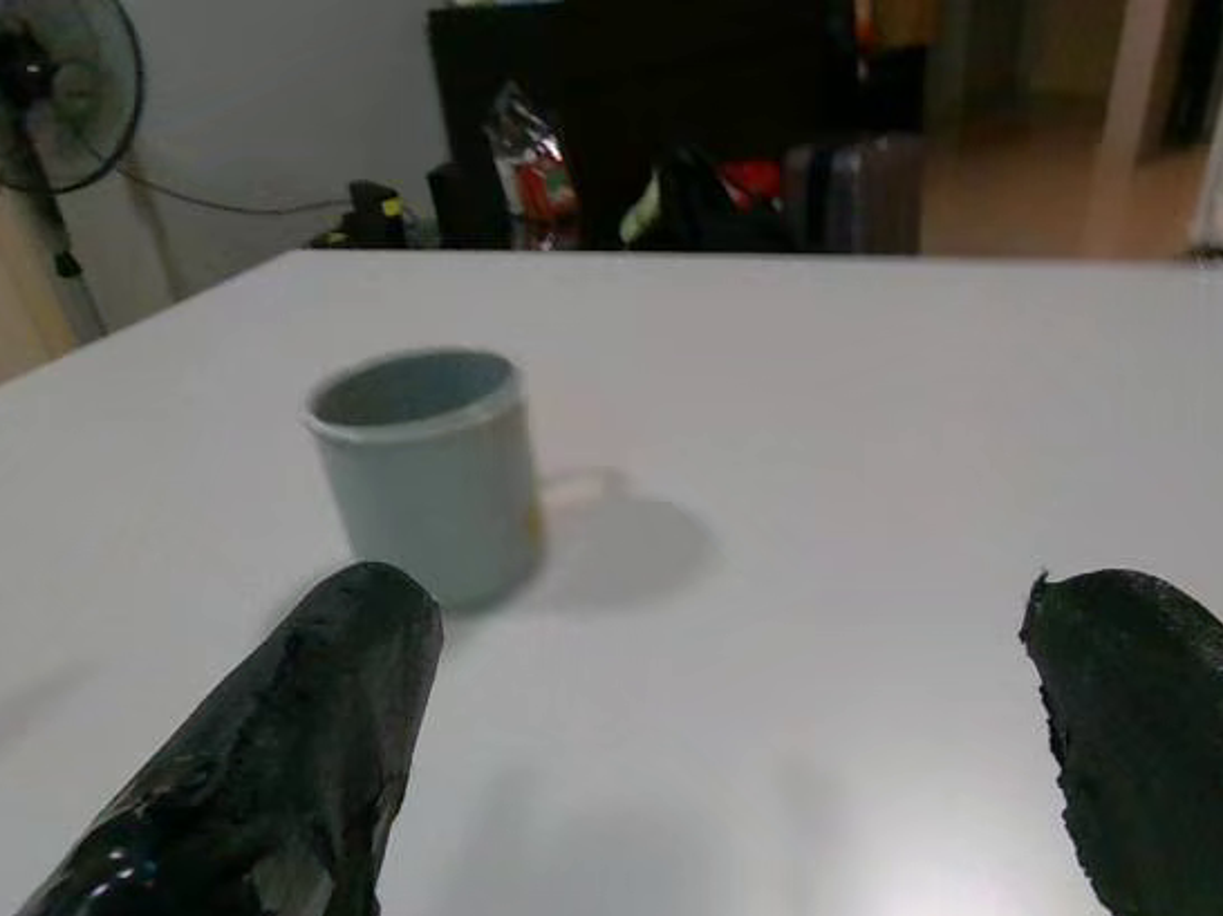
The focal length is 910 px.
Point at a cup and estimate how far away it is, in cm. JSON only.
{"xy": [428, 471], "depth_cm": 31.9}
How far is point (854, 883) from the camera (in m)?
0.24
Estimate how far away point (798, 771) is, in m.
0.27
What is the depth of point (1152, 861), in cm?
7.8
